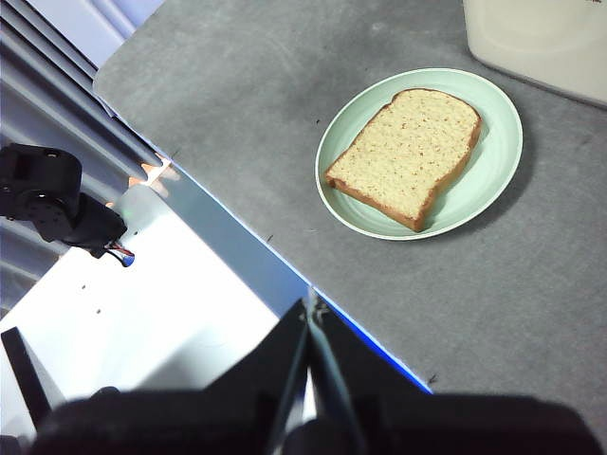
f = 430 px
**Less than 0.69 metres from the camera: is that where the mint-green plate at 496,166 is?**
yes

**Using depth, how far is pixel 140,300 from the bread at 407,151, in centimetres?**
About 33.9 centimetres.

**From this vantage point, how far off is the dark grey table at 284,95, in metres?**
0.560 metres from the camera.

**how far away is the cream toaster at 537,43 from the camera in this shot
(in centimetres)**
The camera is 36.9 centimetres from the cream toaster at 537,43.

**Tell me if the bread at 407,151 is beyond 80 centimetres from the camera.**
no

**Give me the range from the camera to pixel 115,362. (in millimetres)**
Depth: 469 millimetres.

